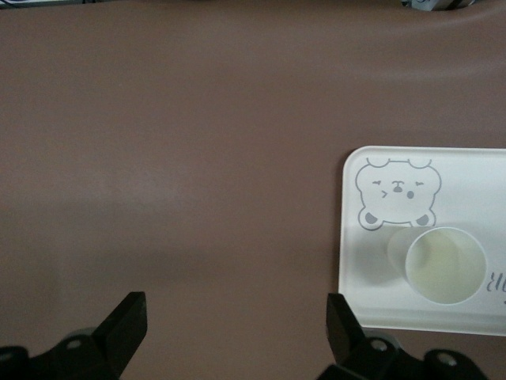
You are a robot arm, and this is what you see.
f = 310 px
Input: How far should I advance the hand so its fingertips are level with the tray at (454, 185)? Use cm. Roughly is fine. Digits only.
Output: 21
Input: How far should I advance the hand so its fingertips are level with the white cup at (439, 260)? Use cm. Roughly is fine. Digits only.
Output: 21
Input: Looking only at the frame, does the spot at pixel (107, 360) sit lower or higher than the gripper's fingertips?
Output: lower
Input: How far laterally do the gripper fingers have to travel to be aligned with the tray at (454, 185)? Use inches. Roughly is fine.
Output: right by 10
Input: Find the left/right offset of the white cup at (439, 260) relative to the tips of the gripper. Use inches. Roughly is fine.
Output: right by 9
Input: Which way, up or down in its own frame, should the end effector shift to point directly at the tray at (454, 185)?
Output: up
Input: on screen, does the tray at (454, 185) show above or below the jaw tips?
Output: above
